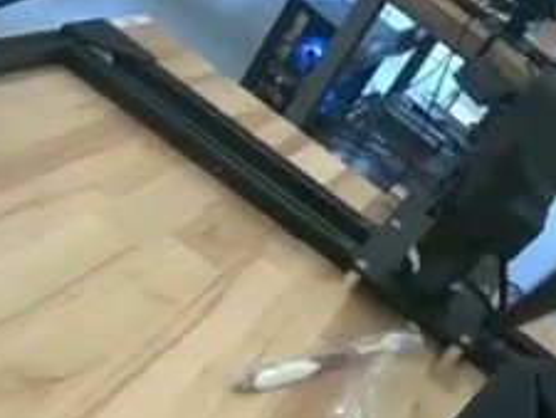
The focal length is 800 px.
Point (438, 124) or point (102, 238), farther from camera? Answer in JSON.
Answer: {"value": "point (438, 124)"}
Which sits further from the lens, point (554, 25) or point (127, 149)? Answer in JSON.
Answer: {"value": "point (554, 25)"}
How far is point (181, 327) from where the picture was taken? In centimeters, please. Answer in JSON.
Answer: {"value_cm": 54.4}
